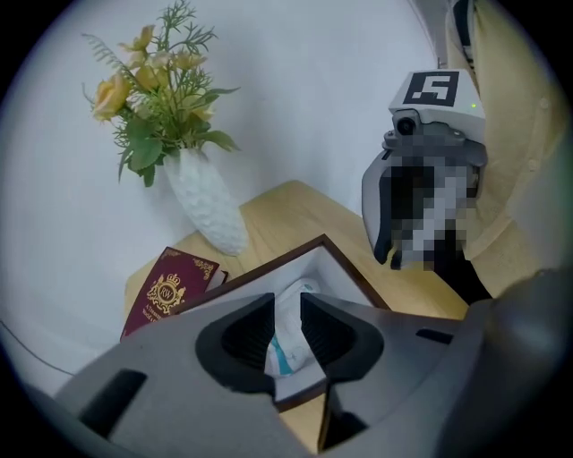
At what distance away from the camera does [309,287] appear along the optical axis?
0.584 ft

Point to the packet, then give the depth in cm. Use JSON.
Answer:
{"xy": [288, 333], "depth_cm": 14.0}

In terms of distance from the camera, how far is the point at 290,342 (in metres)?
0.133

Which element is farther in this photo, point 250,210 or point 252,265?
point 250,210

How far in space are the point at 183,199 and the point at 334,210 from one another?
0.972ft

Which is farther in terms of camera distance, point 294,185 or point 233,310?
point 294,185

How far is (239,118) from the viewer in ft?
0.763

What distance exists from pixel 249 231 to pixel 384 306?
26.8cm

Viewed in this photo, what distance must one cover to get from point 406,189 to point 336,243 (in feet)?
0.591

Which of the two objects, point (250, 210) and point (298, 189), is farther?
point (298, 189)

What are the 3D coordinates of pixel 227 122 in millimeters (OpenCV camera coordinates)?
(-123, -219, 225)

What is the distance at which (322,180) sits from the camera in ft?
1.712

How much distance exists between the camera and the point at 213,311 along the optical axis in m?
0.072

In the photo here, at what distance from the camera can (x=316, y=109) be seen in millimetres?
316

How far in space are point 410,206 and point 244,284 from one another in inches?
6.28

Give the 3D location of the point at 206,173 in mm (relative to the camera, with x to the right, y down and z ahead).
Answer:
(-95, -65, 139)

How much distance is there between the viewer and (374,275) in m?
0.204

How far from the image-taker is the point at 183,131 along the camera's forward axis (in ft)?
0.314
